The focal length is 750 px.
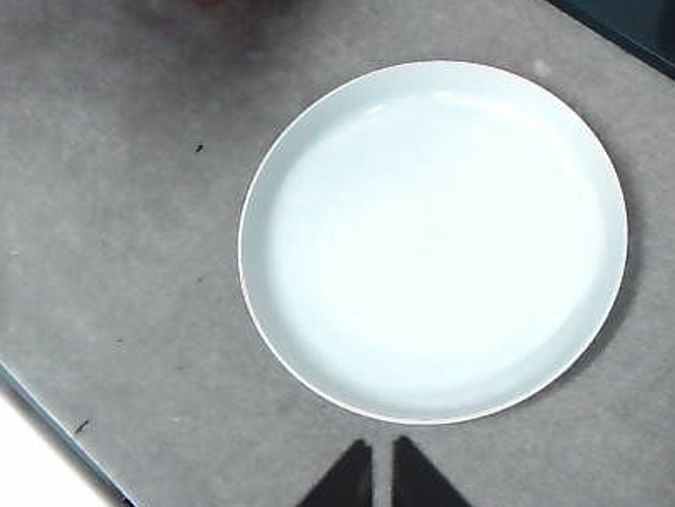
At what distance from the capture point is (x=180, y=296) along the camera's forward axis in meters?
0.392

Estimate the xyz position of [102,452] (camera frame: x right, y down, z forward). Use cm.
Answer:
(-11.4, 9.7, 37.0)

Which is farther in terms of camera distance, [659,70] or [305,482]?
[659,70]

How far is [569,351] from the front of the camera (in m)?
0.327

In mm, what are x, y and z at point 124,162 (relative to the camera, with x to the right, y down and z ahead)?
(-118, -50, 427)

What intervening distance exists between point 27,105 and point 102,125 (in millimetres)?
52

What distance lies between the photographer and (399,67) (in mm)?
393

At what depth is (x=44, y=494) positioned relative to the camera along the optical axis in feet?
1.204

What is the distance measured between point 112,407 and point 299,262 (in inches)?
4.60

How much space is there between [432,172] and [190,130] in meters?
0.139

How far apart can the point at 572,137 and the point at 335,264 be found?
132 mm

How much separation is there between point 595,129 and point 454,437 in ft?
0.560

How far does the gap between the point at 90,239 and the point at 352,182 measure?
146 mm

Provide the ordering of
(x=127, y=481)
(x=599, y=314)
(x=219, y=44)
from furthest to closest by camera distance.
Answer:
(x=219, y=44)
(x=127, y=481)
(x=599, y=314)

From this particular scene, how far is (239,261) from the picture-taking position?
0.372 metres

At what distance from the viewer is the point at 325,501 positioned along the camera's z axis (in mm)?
98

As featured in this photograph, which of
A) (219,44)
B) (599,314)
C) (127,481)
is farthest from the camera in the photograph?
(219,44)

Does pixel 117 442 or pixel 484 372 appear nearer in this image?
pixel 484 372

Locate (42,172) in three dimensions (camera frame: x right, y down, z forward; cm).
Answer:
(-16.5, -4.5, 43.6)

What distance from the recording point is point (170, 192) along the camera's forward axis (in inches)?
16.32

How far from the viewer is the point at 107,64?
45.4cm

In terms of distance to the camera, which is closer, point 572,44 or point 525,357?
point 525,357

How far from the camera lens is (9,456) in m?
0.378
